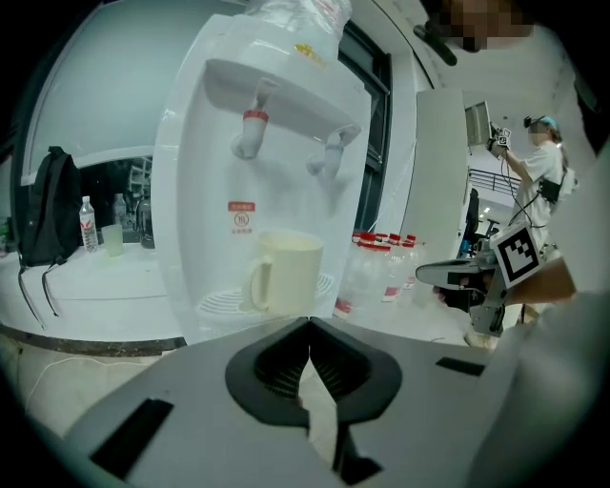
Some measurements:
In this image, which is closer: the surface at [349, 204] or the surface at [263, 165]?
the surface at [263, 165]
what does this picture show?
a wide-angle gripper view of a cream mug sitting under the taps of a white water dispenser, with a person working in the background.
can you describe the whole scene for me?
a white water dispenser with a red-ringed tap and a second tap stands in front of a black gripper, and a pale mug sits on its drip tray. a black backpack and a water bottle are on a white surface to the left, and several clear bottles with red caps are to the right. further back, a person in a white top is holding up some equipment, and another gripper with a black and white square marker is nearby.
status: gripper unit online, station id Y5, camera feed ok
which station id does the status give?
the station id is Y5.
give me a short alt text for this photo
mug on a water dispenser, gripper view
